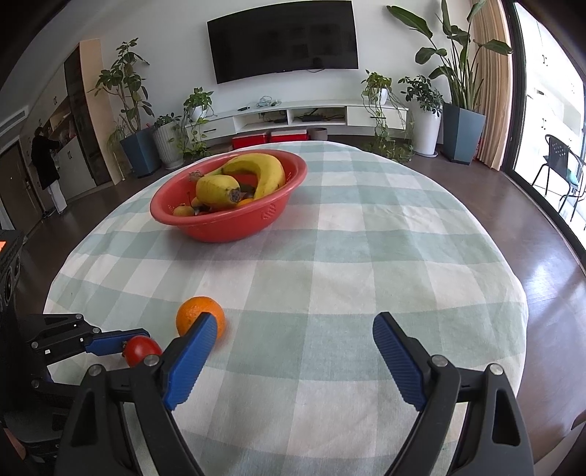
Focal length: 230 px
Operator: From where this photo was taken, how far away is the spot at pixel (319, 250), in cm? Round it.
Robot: The spot at pixel (319, 250) sits about 22 cm away.
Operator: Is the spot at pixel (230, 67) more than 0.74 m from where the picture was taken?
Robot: yes
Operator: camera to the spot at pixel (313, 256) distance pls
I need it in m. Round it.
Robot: About 0.21 m from the camera.
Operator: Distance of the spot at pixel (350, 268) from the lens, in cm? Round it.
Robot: About 19 cm.
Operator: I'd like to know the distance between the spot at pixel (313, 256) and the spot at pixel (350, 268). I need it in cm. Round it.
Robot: My estimate is 4 cm.
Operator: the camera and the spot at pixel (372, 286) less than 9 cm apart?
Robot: no
